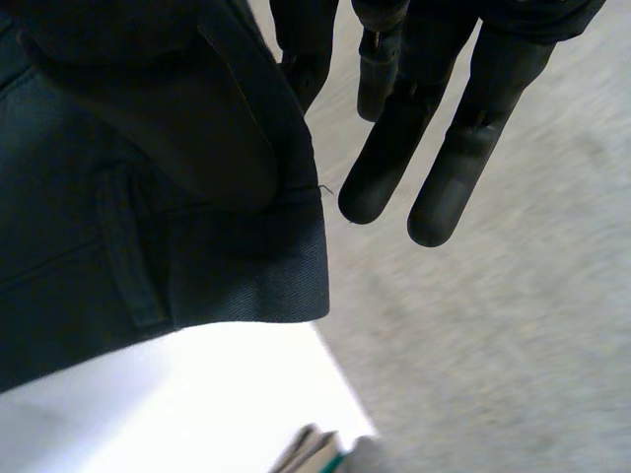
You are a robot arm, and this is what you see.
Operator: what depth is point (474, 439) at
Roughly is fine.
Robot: It's 70 centimetres away.
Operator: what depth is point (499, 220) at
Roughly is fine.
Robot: It's 65 centimetres away.
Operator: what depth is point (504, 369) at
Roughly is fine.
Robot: It's 67 centimetres away.
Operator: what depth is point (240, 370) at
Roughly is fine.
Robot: It's 53 centimetres away.
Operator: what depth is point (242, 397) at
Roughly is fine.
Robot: It's 51 centimetres away.
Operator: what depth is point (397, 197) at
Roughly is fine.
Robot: It's 70 centimetres away.
